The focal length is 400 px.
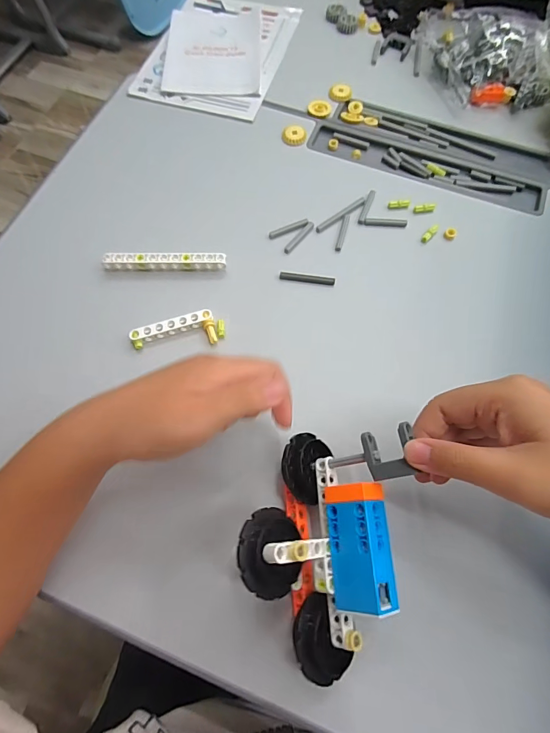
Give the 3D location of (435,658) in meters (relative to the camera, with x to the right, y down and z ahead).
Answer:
(0.106, 0.193, 0.261)

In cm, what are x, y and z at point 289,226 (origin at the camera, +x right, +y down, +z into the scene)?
(1.3, -13.1, 37.0)

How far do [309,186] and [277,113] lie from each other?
0.102 m

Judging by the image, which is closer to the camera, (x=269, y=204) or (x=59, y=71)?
(x=269, y=204)

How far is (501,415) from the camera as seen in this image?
203 mm

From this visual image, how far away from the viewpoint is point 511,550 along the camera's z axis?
277mm

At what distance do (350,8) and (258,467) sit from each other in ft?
1.839

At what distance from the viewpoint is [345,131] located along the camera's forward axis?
1.374 feet

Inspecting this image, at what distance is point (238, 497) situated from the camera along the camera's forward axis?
0.298m

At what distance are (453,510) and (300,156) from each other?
357 millimetres

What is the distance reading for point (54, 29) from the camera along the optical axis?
122.6cm

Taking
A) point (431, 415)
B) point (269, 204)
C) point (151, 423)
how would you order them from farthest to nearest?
point (269, 204)
point (431, 415)
point (151, 423)

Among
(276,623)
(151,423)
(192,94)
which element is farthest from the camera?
(192,94)

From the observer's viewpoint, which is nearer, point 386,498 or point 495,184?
point 386,498

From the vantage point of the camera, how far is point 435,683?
255 millimetres

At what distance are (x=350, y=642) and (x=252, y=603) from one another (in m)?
0.073

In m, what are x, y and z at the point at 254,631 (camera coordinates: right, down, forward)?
(-0.014, 0.177, 0.263)

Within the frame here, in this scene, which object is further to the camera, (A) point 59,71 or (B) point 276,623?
(A) point 59,71

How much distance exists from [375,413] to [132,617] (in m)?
0.227

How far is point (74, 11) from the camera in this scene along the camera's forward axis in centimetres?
137.2

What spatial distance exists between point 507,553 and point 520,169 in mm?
372

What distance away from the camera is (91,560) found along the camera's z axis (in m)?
0.275

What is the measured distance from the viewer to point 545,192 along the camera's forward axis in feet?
1.280
